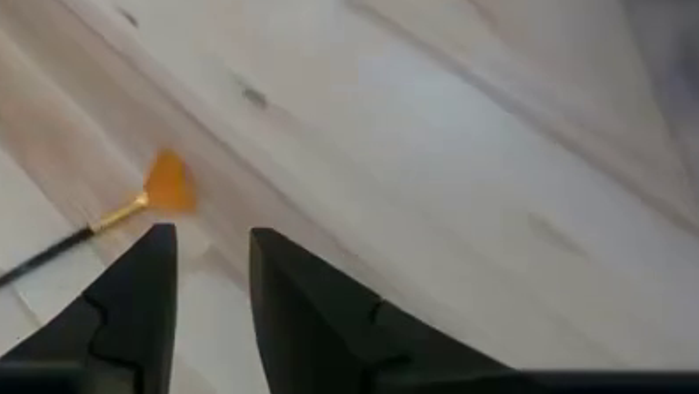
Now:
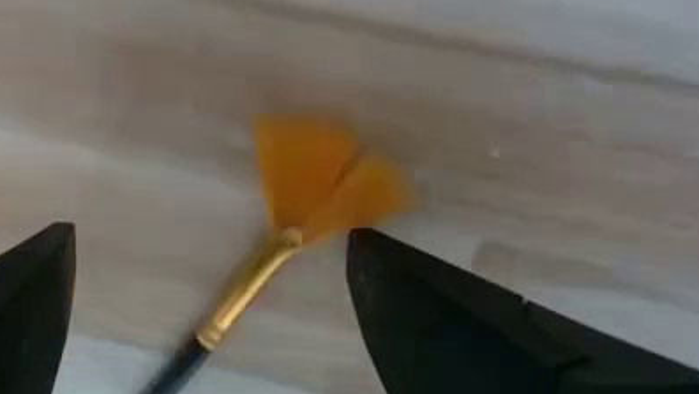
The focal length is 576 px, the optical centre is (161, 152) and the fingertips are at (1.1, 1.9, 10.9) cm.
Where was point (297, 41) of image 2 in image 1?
[186, 128]
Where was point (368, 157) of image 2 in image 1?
[188, 182]
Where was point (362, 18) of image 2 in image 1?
[212, 132]
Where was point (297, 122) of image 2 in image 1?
[170, 156]
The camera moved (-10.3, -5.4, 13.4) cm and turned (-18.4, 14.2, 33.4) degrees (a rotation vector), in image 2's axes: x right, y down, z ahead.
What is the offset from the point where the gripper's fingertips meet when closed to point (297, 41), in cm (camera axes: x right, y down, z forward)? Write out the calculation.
Same point in image 1: (186, 128)
Lens distortion: small
With the camera's turn undone = (186, 128) rotated by (18.4, -14.2, -33.4) degrees = (-30, -27)
Shift in x = -30 - 297 = -327 px
Pixels from centre = -30 - 161 = -191 px
Depth = (focal length * move right - pixels from centre * move ahead) / shift = (576 * (-10.3) - (-191) * 13.4) / (-327) = (-5932.8 - (-2559.4)) / (-327) = -3373.4 / (-327) = 10.3 cm
Right of the camera = (x - centre x) * depth / focal length = (297 - 161) * 10.3 / 576 = 2.4 cm
Down from the camera = (y - centre y) * depth / focal length = (41 - 152) * 10.3 / 576 = -2.0 cm
From the fingertips = (right, down, depth) - fingertips = (2.4, -2.0, 10.3) - (1.1, 1.9, 10.9) = (1.3, -3.9, -0.6) cm
Between the fingers? no
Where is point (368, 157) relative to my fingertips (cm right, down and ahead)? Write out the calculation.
Same point in image 1: (188, 182)
Lens distortion: small
With the camera's turn undone = (188, 182) rotated by (18.4, -14.2, -33.4) degrees = (7, 23)
Shift in x = 7 - 368 = -361 px
Pixels from centre = 7 - 161 = -154 px
Depth = (focal length * move right - pixels from centre * move ahead) / shift = (576 * (-10.3) - (-154) * 13.4) / (-361) = (-5932.8 - (-2063.6)) / (-361) = -3869.2 / (-361) = 10.7 cm
Right of the camera = (x - centre x) * depth / focal length = (368 - 161) * 10.7 / 576 = 3.8 cm
Down from the camera = (y - centre y) * depth / focal length = (157 - 152) * 10.7 / 576 = 0.1 cm
From the fingertips = (right, down, depth) - fingertips = (3.8, 0.1, 10.7) - (1.1, 1.9, 10.9) = (2.7, -1.8, -0.2) cm
Between the fingers? maybe
